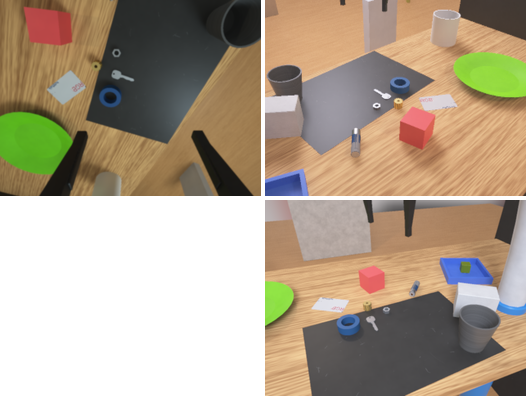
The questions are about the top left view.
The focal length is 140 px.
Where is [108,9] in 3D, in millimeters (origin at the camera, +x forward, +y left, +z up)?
(277, 43, 173)

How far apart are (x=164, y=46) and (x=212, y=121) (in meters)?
1.334

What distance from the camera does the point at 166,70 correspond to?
33.0cm

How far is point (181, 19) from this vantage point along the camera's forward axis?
0.926ft

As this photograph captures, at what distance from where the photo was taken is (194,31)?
0.956 ft

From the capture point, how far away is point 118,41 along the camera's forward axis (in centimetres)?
30.3

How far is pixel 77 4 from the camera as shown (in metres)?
0.274

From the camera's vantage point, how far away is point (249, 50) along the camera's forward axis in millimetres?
1086

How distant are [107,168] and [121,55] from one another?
377 millimetres

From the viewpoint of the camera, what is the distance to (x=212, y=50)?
1.012 ft

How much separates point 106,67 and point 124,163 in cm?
32.1

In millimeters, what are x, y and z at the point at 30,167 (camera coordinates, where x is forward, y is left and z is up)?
(465, 321, -222)

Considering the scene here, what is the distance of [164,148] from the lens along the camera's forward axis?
442mm

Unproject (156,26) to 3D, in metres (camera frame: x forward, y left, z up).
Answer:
(0.289, -0.052, 0.144)

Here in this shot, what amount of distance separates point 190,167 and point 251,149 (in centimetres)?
65.2

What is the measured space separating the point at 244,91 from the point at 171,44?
1.292 meters

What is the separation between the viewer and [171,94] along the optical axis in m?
0.357

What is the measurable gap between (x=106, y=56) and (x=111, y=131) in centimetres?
21.2
